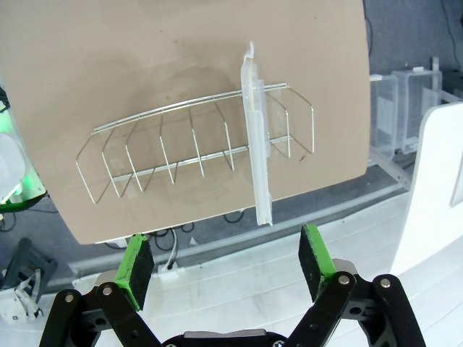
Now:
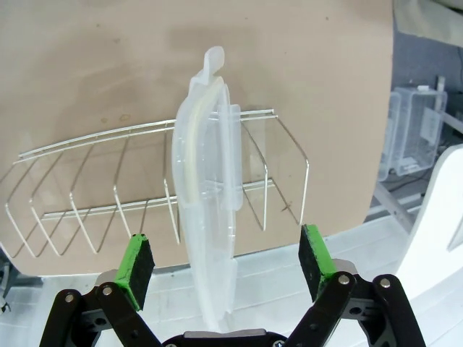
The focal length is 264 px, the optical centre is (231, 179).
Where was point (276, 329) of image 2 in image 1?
[303, 307]
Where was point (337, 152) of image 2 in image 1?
[335, 113]
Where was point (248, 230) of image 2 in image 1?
[275, 178]
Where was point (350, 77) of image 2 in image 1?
[337, 57]
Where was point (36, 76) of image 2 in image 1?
[113, 67]
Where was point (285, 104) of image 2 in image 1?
[293, 79]
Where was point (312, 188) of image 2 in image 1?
[320, 141]
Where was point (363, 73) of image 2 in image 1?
[346, 53]
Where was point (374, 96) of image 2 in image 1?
[357, 69]
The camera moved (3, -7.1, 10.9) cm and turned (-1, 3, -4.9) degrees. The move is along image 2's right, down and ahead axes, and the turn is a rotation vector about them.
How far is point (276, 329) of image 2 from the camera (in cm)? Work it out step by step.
In image 1: (303, 307)
Lens distortion: too large to triangulate
Estimated depth ~ 114.6 cm
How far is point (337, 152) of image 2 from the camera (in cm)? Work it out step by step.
In image 1: (335, 113)
Lens distortion: too large to triangulate
Estimated depth ~ 30.9 cm
